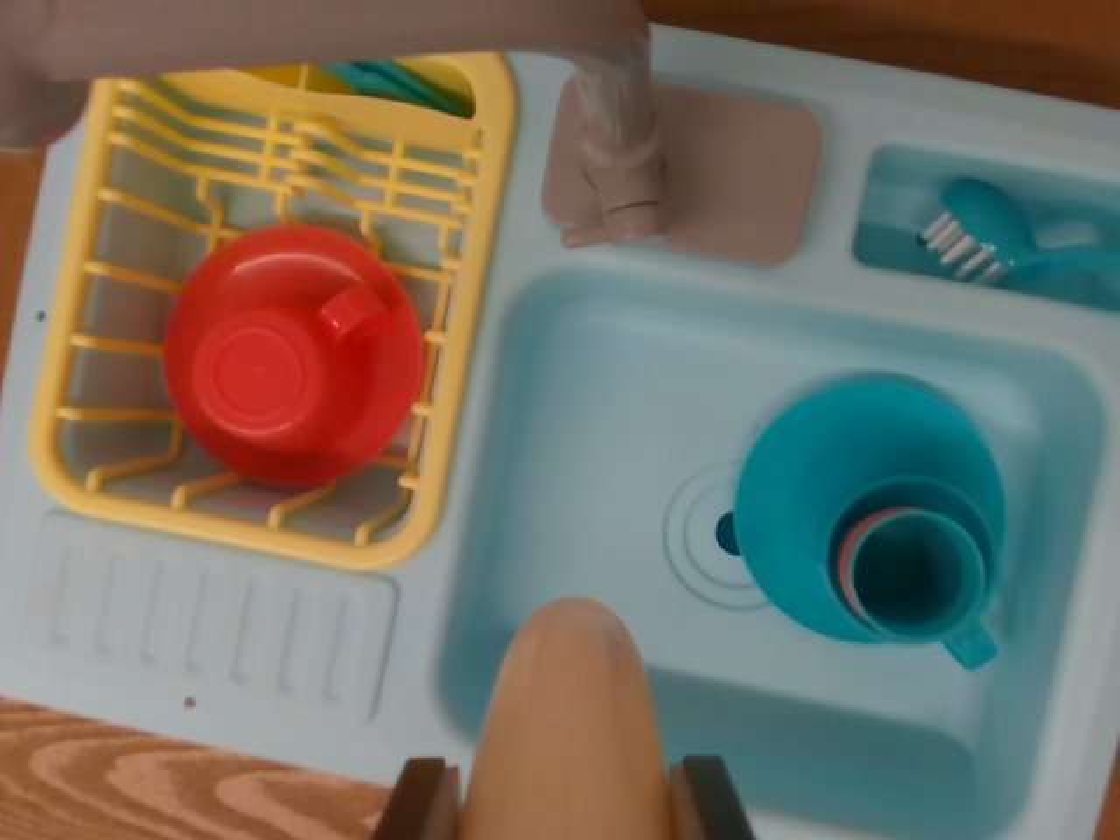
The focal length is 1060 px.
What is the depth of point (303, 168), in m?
0.399
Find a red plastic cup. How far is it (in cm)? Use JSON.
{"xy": [293, 357], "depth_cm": 37.5}
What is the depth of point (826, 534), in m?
0.373
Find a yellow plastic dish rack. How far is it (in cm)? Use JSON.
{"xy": [196, 158], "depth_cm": 40.7}
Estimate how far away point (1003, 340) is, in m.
0.354
